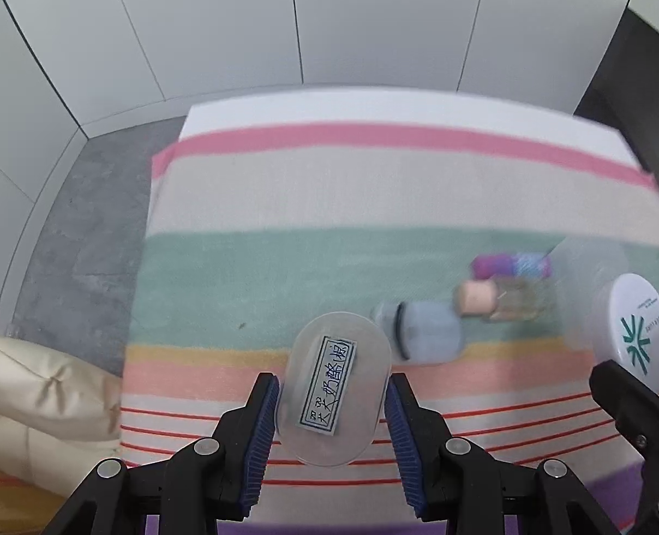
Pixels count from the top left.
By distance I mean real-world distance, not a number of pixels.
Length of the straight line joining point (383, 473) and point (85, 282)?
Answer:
Around 91.6 centimetres.
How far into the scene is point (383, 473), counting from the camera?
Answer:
About 16.2 centimetres from the camera.
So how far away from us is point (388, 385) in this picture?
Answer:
I'd estimate 11.3 centimetres.
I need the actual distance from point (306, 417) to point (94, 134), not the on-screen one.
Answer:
My estimate is 143.5 centimetres.
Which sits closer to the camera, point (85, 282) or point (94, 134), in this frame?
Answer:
Point (85, 282) is closer.
